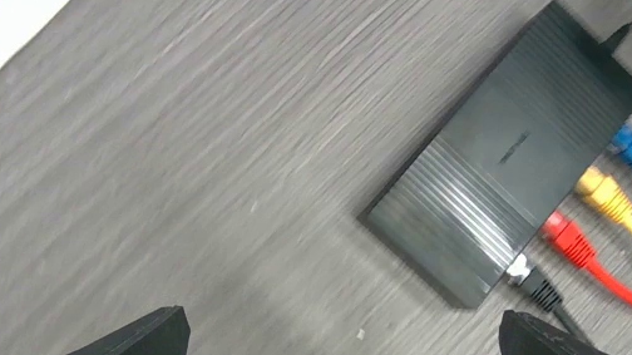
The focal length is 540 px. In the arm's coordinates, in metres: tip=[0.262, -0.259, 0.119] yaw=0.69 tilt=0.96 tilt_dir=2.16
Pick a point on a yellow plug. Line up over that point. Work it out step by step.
Yellow plug: pixel (597, 187)
Spot straight below the gripper: (311, 312)
Error right in the image ~ 0.137 m
Error up in the image ~ 0.059 m
Image right, in the arm's axes = (cos(yaw), sin(yaw)) = (cos(0.69), sin(0.69)) = (0.771, 0.637)
Image up, in the arm's axes = (-sin(yaw), cos(yaw)) = (-0.637, 0.771)
Move = error right * image right + error up * image up = 0.137 * (0.771, 0.637) + 0.059 * (-0.637, 0.771) = (0.068, 0.133) m
New position = tip + move = (0.262, -0.259) + (0.068, 0.133) = (0.330, -0.126) m
Distance to move = sqrt(0.068**2 + 0.133**2) = 0.149 m
Already lined up (within 0.02 m)? 0.149 >= 0.02, so no
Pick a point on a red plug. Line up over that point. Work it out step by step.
Red plug: pixel (564, 235)
Spot straight below the gripper: (311, 312)
Error right in the image ~ 0.120 m
Error up in the image ~ 0.036 m
Image right, in the arm's axes = (cos(yaw), sin(yaw)) = (cos(0.69), sin(0.69)) = (0.771, 0.637)
Image up, in the arm's axes = (-sin(yaw), cos(yaw)) = (-0.637, 0.771)
Move = error right * image right + error up * image up = 0.120 * (0.771, 0.637) + 0.036 * (-0.637, 0.771) = (0.070, 0.104) m
New position = tip + move = (0.262, -0.259) + (0.070, 0.104) = (0.332, -0.155) m
Distance to move = sqrt(0.070**2 + 0.104**2) = 0.125 m
Already lined up (within 0.02 m)? 0.125 >= 0.02, so no
